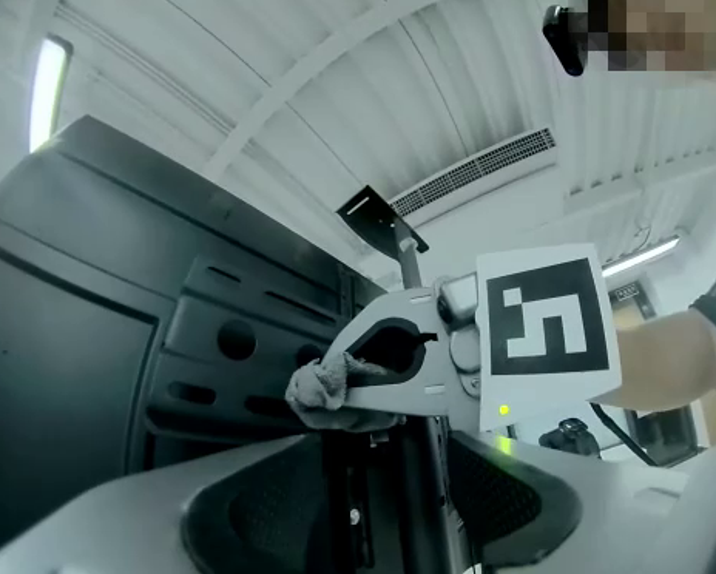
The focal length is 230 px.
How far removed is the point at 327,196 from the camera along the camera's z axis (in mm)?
1729

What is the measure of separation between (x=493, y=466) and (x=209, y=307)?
0.191 metres

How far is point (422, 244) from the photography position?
2.077 ft

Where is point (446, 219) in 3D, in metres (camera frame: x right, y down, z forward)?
(0.608, -0.483, 1.550)

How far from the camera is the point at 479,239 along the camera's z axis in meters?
1.696

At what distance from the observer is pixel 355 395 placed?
0.156 meters

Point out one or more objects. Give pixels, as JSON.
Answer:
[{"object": "stand pole", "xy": [426, 548]}, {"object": "ceiling", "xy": [357, 70]}]

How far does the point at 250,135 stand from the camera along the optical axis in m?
1.285

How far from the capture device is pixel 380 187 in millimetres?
1669

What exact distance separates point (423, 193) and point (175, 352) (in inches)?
60.44

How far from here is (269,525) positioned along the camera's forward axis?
0.048 m

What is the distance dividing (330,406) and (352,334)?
0.187 feet

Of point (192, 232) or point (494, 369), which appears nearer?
point (494, 369)

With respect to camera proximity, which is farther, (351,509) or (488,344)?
(351,509)

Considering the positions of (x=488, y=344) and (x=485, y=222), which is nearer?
(x=488, y=344)

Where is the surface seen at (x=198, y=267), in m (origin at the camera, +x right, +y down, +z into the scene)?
(-0.124, -0.018, 0.168)

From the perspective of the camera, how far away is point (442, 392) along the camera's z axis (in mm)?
129

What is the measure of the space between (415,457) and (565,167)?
89.75 inches
